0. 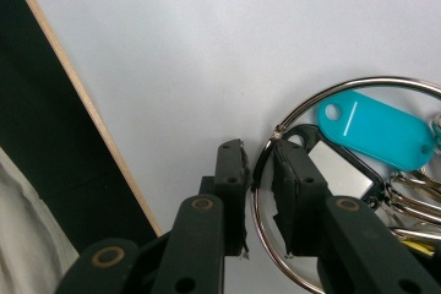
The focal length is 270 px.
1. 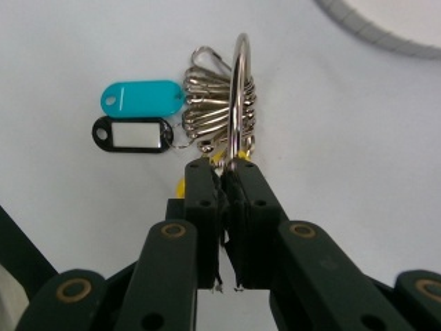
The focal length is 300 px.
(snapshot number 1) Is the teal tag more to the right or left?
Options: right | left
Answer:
left
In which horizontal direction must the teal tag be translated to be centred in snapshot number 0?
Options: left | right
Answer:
left
